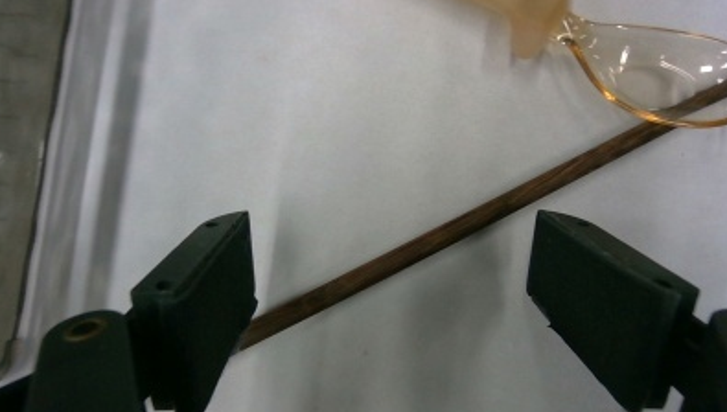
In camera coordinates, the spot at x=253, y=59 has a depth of 12.0 cm.
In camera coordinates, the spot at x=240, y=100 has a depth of 12.0 cm.
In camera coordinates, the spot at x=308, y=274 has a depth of 11.8 cm.
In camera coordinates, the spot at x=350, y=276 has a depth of 11.7 cm.
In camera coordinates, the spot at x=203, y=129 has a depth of 12.1 cm.
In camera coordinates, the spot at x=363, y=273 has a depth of 11.7 cm.
